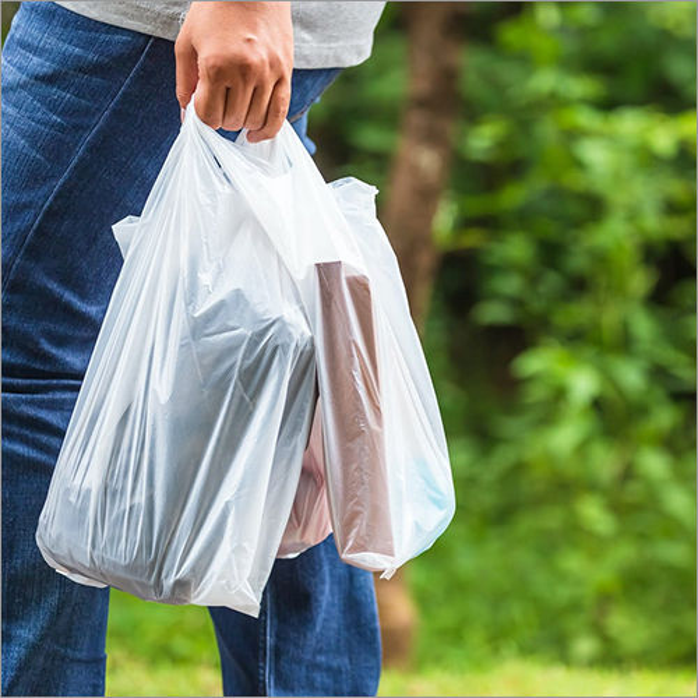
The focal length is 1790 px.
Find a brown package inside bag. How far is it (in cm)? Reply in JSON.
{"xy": [352, 412], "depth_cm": 144.5}
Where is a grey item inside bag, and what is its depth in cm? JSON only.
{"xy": [193, 458], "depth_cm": 143.5}
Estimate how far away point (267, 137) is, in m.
1.496
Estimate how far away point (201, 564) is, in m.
1.417
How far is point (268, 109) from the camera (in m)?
1.458
